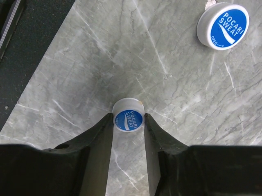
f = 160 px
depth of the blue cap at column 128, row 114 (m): 0.138
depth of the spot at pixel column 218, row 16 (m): 0.103
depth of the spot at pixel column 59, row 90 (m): 0.139
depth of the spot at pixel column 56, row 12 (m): 0.109
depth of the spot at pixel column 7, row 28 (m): 0.112
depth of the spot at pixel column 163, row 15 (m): 0.113
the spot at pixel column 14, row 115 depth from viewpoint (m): 0.149
